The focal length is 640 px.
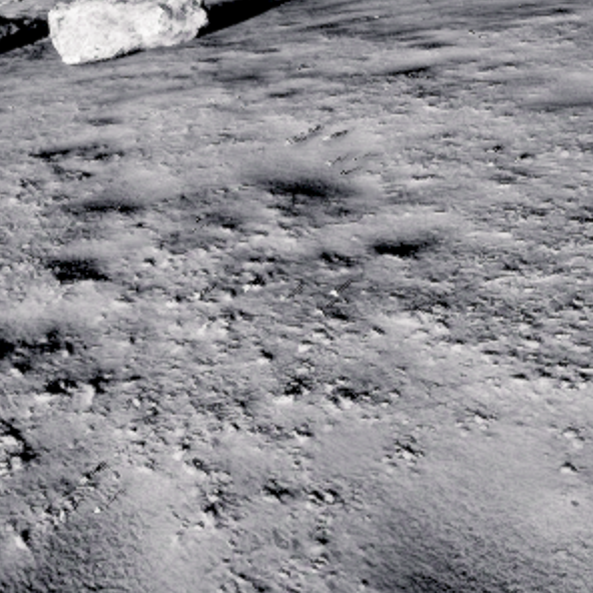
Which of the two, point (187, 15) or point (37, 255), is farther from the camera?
point (187, 15)

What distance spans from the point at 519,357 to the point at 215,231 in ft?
7.95

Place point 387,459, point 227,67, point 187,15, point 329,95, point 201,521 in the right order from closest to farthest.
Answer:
1. point 201,521
2. point 387,459
3. point 329,95
4. point 227,67
5. point 187,15

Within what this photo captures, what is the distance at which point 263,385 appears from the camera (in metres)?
3.25

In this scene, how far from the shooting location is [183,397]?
3.21 metres

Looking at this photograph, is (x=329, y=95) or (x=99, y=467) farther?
(x=329, y=95)

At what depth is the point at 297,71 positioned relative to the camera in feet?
28.3

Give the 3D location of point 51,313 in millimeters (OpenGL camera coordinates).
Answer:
(-1653, -110, -4084)

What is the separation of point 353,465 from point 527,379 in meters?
0.93

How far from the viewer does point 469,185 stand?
16.4 ft

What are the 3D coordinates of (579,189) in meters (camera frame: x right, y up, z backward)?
(1.78, 0.68, -4.73)

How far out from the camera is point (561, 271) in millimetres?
3895

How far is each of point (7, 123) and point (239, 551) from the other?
336 inches

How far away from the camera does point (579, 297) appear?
12.0 feet

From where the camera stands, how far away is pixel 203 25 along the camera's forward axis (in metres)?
12.7

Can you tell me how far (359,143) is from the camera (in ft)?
19.9

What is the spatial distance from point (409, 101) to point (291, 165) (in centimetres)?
170

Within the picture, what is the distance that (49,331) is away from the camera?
12.8 ft

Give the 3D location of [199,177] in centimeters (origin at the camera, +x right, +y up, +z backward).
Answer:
(-92, 109, -592)

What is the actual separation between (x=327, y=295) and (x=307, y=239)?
0.77 metres

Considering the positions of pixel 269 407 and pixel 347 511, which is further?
pixel 269 407

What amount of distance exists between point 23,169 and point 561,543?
6.47m

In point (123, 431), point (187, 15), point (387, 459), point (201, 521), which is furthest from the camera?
point (187, 15)
